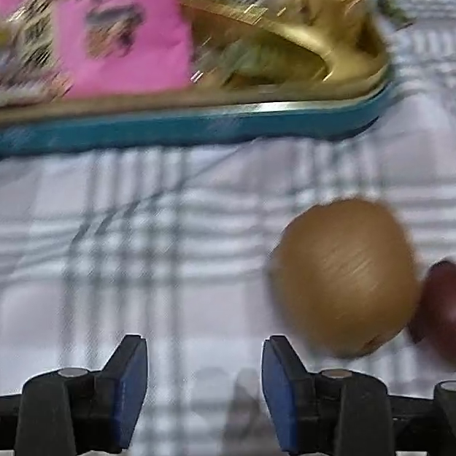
Operator: The gold tray at [342, 74] is how far from the camera in metres?
Robot: 0.248 m
Operator: Exceeds 0.037 m in width: the brown kiwi at [346, 287]? Yes or no?
Robot: Yes
